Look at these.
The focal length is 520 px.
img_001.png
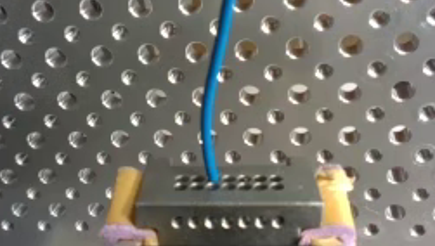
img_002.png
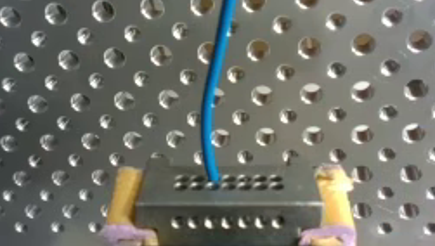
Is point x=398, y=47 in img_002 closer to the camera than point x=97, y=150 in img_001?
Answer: Yes.
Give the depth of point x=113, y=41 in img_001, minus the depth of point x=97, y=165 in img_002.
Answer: -0.034m.
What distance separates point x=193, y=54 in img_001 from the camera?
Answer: 0.213m.
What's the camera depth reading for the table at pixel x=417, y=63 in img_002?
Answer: 0.199m.
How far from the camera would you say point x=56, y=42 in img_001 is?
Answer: 0.215m.
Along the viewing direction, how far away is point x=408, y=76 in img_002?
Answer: 0.202m.
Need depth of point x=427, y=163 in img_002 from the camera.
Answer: 0.221m.
